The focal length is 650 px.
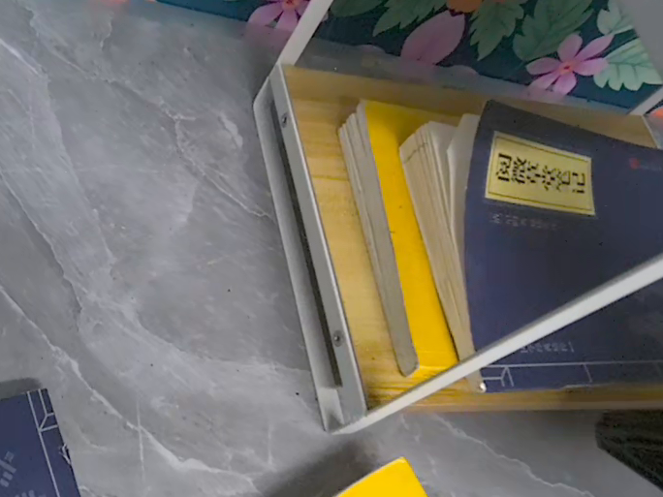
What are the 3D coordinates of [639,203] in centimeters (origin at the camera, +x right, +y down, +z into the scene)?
(15.6, -1.9, 43.7)

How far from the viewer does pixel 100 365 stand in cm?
29.5

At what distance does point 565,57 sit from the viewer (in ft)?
2.037

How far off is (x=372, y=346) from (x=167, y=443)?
111mm

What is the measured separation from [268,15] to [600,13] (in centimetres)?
24.8

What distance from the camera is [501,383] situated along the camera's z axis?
33.9 centimetres

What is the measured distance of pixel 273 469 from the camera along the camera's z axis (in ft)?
1.055

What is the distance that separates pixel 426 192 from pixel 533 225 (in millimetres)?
53

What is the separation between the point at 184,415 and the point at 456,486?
0.154 metres

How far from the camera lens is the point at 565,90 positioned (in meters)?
0.652

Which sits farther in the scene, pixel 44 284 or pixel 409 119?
pixel 409 119

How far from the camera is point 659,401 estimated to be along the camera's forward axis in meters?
0.433

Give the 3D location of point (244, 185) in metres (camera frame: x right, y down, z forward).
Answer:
(-0.054, -0.035, 0.399)

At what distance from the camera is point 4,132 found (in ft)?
1.073

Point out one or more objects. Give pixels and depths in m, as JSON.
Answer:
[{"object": "shelved yellow book", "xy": [393, 232], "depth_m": 0.361}]

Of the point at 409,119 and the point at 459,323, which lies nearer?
the point at 459,323

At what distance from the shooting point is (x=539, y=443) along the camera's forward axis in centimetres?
42.3

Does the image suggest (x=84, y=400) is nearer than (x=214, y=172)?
Yes
